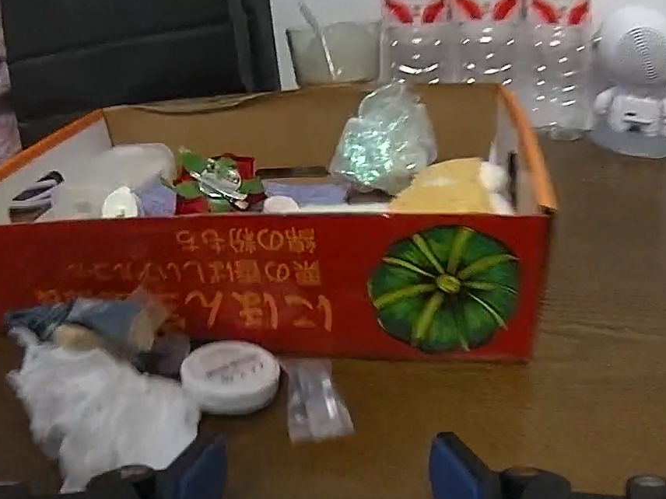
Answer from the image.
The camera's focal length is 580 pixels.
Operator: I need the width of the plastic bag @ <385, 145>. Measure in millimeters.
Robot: Maybe 64mm.
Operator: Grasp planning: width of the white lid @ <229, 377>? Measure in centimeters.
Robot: I'd say 4.0cm.
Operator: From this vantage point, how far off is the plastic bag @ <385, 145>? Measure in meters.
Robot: It's about 0.359m away.
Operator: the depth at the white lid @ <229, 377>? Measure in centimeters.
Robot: Somewhere near 22.9cm.
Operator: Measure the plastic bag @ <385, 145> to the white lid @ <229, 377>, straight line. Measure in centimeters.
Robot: Approximately 20.0cm.
